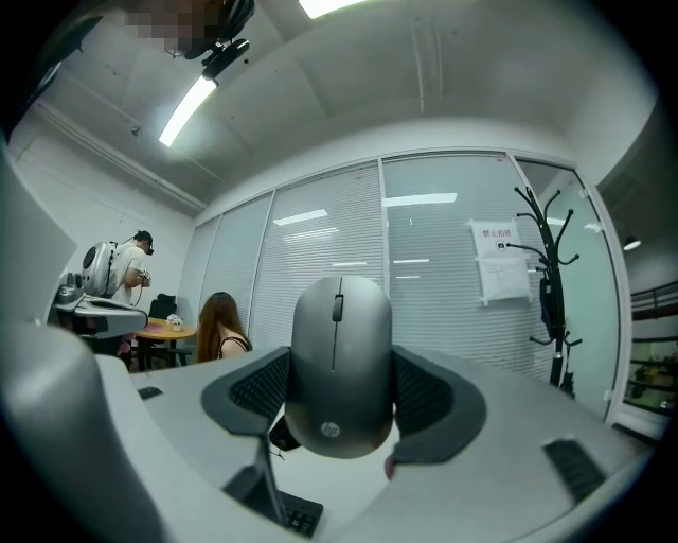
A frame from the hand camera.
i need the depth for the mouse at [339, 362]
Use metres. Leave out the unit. 0.076
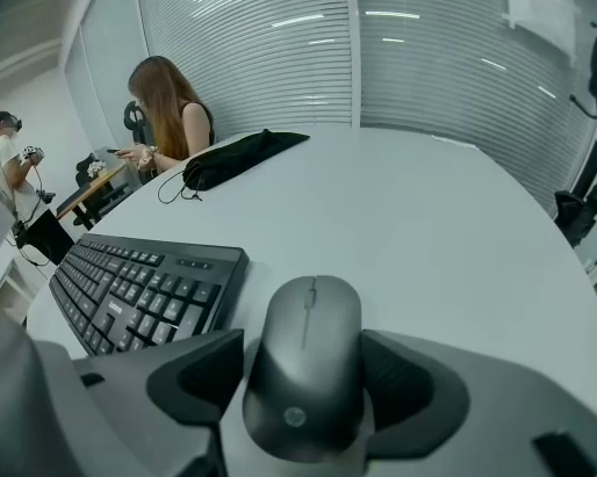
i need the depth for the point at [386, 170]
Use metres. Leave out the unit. 0.276
